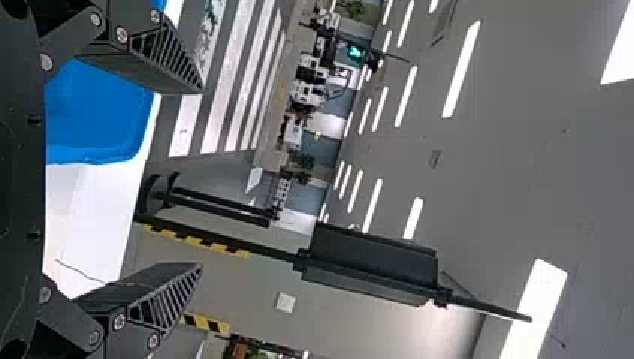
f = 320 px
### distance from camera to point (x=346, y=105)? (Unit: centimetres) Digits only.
1081.6

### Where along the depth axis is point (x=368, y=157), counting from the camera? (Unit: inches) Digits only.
323.6

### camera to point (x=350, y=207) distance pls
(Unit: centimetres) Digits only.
847.0

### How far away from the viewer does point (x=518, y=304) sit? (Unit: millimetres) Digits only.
2205

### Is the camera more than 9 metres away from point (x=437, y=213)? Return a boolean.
False

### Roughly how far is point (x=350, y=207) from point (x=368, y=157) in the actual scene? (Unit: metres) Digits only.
1.368

